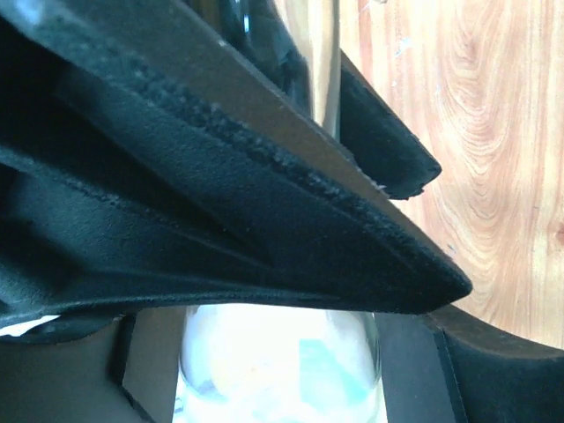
How far are pixel [98, 320] and pixel [434, 300] from each other? Use millimetres. Answer: Roughly 67 millimeters in a straight line.
Which one is deeper in the image, pixel [434, 300] or pixel [543, 209]? Answer: That's pixel [543, 209].
which is deeper pixel [397, 322] or pixel [556, 142] Answer: Looks like pixel [556, 142].
Pixel [372, 148] further away than pixel [98, 320]? Return a boolean. Answer: True
